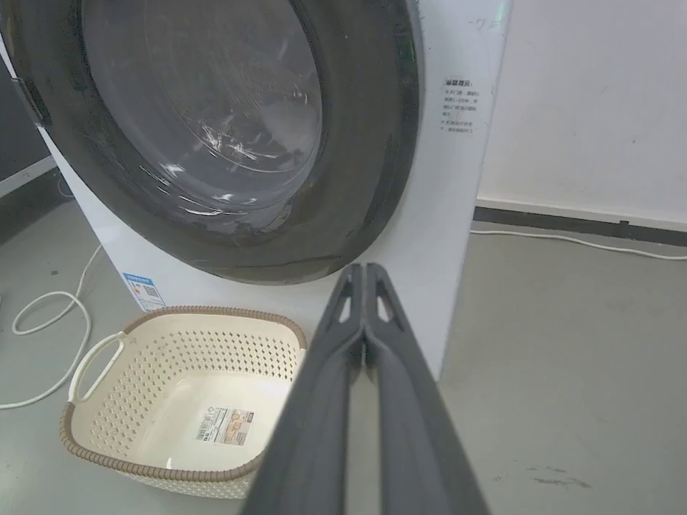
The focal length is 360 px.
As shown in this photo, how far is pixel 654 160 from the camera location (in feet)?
2.454

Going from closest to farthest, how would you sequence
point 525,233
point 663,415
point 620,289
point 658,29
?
point 663,415 → point 658,29 → point 620,289 → point 525,233

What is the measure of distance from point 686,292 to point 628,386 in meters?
0.324

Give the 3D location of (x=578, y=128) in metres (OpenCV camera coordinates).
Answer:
(0.512, -0.282, 0.762)

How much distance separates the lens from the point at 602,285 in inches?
30.34

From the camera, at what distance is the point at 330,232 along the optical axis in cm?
39.9

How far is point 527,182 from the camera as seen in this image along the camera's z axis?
870 millimetres

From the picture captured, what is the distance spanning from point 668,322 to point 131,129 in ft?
3.269

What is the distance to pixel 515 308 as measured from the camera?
743mm

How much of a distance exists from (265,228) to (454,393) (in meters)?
0.428

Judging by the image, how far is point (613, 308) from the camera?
2.367 feet

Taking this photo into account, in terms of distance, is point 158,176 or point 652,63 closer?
point 158,176

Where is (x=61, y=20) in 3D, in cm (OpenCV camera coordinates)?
(-30.9, -25.9, 38.1)

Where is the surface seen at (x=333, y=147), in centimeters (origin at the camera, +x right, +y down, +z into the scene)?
(-1.0, -10.3, 33.9)

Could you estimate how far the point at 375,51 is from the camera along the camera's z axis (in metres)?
0.269

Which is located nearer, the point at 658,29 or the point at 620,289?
the point at 658,29

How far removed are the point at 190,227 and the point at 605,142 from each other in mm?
854

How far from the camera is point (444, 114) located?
32.4 centimetres

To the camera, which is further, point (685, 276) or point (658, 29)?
point (685, 276)

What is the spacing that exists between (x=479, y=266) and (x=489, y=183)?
22.2 cm

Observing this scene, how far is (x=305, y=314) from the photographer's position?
58.1 centimetres

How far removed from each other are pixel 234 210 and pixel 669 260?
0.979 m

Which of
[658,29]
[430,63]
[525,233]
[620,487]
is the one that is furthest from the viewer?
[525,233]
